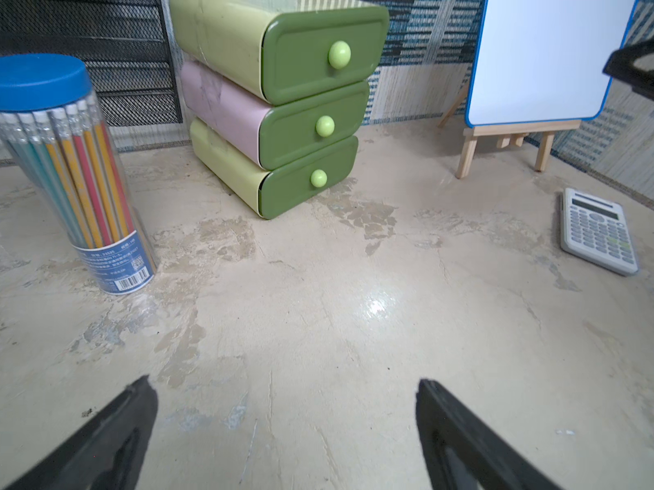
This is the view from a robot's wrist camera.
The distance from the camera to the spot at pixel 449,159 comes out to 58 centimetres.
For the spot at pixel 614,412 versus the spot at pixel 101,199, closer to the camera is the spot at pixel 101,199.
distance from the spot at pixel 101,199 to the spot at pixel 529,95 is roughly 62 centimetres
